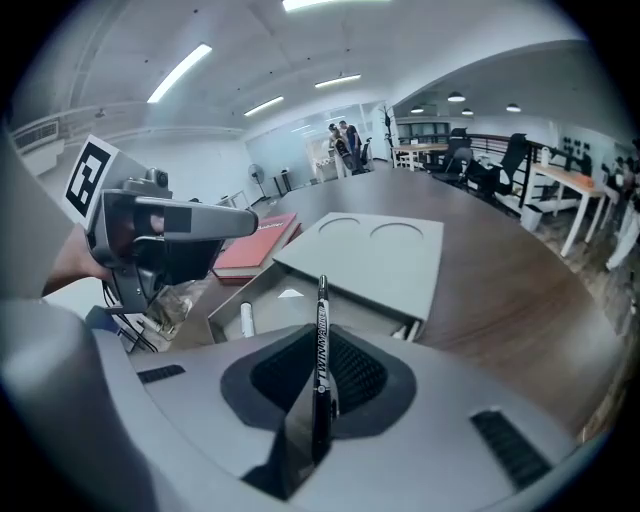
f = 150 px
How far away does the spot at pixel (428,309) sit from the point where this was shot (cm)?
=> 11.5 centimetres
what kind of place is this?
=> an open office or workshop space
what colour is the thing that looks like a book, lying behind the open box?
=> it's red.
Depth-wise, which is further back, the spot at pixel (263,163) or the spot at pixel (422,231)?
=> the spot at pixel (263,163)
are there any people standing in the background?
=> yes, by the glass wall
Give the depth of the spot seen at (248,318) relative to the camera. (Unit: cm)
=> 20.2 centimetres
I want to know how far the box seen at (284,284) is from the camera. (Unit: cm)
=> 26.0 centimetres
